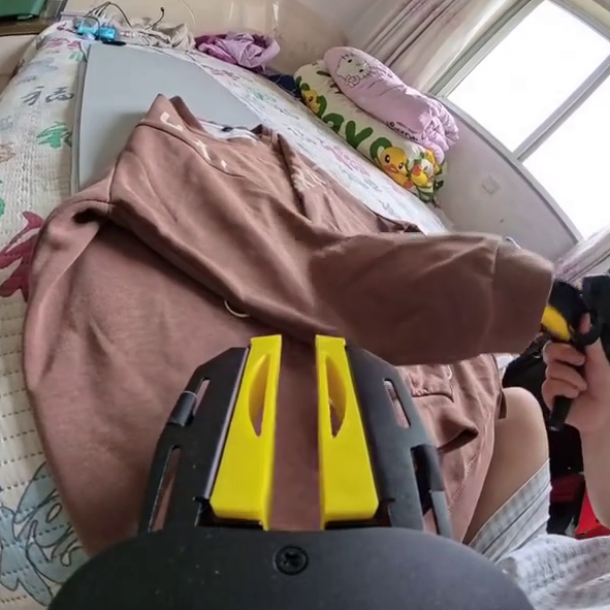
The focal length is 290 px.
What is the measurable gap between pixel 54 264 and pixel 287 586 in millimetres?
235

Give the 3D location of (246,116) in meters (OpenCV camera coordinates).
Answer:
(-0.155, -0.517, 0.693)

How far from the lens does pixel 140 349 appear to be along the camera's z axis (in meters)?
0.17

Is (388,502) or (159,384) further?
(159,384)

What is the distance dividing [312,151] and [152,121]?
0.58 m

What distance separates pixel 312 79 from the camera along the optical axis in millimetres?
1491

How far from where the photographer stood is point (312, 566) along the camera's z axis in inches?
1.56

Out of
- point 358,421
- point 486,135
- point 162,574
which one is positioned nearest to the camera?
point 162,574

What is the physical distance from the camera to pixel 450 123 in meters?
1.33

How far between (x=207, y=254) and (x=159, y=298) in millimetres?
78

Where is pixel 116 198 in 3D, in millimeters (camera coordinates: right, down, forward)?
(-161, -95, 211)

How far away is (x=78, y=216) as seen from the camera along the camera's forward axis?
19.2cm

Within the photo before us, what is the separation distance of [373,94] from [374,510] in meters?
1.73

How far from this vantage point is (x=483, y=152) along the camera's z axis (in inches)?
61.34

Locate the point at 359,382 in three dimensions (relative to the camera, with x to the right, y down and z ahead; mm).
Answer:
(19, 26, 94)

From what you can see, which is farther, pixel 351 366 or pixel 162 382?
pixel 162 382

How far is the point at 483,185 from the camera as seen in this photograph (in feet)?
5.26

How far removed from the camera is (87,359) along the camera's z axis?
148 millimetres

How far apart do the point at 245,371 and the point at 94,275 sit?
0.17m

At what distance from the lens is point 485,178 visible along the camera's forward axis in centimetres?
158.4

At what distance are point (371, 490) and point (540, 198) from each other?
207.8 centimetres

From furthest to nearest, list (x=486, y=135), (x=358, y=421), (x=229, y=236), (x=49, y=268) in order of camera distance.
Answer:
(x=486, y=135), (x=229, y=236), (x=49, y=268), (x=358, y=421)

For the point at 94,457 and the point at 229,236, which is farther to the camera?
the point at 229,236
